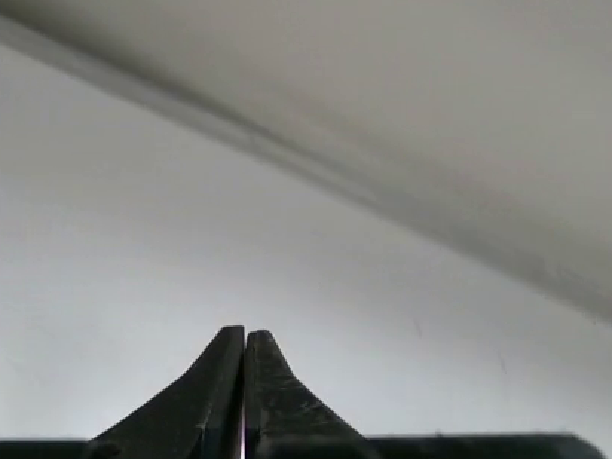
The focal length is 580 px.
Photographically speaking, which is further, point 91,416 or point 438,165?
point 438,165

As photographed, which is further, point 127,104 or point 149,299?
point 127,104

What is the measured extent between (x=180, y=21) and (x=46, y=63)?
0.422ft

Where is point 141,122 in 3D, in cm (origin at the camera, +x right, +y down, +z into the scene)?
(-15.5, -10.0, 54.6)

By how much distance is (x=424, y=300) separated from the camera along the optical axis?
601 mm

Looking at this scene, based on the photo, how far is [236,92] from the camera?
0.592 meters

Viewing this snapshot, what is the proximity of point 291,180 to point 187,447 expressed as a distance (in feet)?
1.753

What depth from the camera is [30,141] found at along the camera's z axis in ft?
1.573

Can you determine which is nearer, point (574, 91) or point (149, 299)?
point (149, 299)

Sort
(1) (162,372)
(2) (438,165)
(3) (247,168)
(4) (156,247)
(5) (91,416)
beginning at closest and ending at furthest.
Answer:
1. (5) (91,416)
2. (1) (162,372)
3. (4) (156,247)
4. (3) (247,168)
5. (2) (438,165)

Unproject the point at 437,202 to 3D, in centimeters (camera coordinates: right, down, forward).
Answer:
(14.7, -2.9, 66.9)

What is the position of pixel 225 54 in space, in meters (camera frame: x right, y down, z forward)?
(-0.077, -0.164, 0.555)

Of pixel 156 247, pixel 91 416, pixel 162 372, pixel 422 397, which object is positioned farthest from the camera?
pixel 422 397

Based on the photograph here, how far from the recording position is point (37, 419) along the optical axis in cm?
37.3

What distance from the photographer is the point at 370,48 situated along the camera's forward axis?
51.8 centimetres

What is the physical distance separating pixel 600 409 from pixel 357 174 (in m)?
0.374

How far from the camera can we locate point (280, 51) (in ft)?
1.768

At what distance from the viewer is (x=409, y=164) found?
626 mm

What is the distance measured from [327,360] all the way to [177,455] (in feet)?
1.475

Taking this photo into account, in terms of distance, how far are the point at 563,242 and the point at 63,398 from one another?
56.2cm

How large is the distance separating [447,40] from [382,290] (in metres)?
0.234

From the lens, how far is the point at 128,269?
1.515ft

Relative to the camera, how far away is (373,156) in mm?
628
